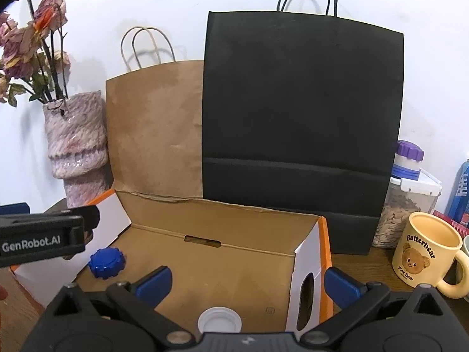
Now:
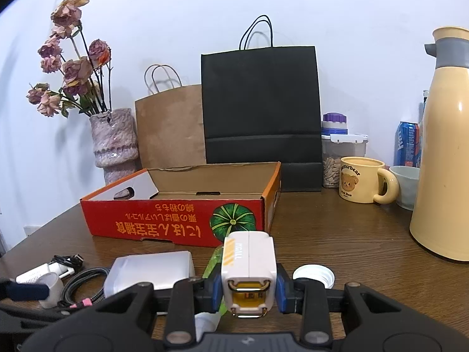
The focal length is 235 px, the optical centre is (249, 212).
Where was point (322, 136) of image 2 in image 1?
[391, 179]
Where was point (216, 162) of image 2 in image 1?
[219, 200]
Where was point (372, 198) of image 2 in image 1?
[436, 284]
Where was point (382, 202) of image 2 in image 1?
[449, 294]
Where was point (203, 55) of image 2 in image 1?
[212, 13]
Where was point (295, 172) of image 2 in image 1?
[338, 227]
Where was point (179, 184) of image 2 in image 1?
[160, 219]
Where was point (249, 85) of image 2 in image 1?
[289, 75]
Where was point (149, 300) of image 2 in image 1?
on the gripper
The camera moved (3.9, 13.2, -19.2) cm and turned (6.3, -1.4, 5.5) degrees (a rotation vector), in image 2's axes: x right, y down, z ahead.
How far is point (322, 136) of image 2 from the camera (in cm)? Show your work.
Same point in image 1: (391, 179)
Lens distortion: too large to triangulate
Depth by eye ≈ 47.6 cm
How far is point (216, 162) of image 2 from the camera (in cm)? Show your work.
Same point in image 1: (219, 200)
Lens distortion: small
Corrected for the turn = (219, 200) rotated by (-6.3, 1.4, -5.5) degrees = (225, 228)
Disparity in y = 228 - 162 = 66 px
Pixels from centre = 228 - 212 = 16 px
Depth = (focal length × move down - pixels from centre × move ahead) / disparity = (235 × 13.2 - 16 × (-19.2)) / 66 = (3102 - (-307.2)) / 66 = 3409.2 / 66 = 51.7 cm
